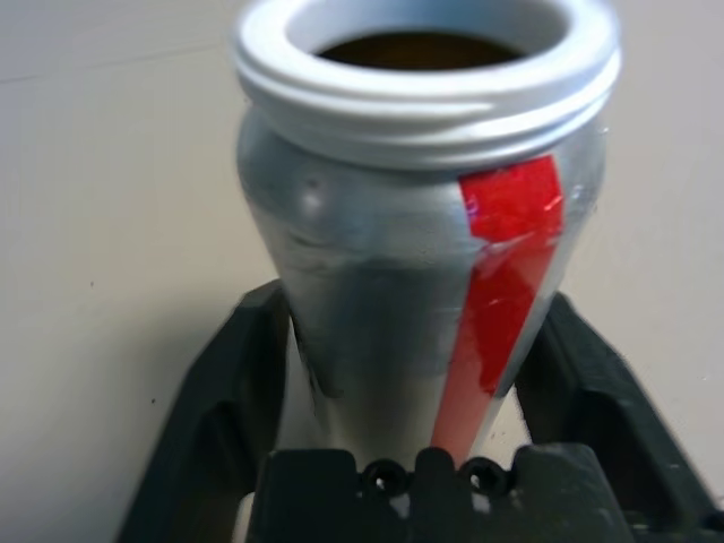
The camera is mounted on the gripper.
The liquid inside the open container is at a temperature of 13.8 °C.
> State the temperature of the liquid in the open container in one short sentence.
The liquid is at 13.8 °C.
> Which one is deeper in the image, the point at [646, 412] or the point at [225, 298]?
The point at [225, 298]
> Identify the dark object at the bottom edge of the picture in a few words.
A black robot gripper
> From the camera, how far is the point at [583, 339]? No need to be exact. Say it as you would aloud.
Eight centimetres
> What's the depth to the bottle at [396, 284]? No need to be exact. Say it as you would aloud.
Six centimetres
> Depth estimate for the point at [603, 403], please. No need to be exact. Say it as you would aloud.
Seven centimetres
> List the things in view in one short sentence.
A silver container with a white threaded rim and a red strip is between black gripper fingers above a pale surface.
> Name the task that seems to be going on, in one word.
Grasping
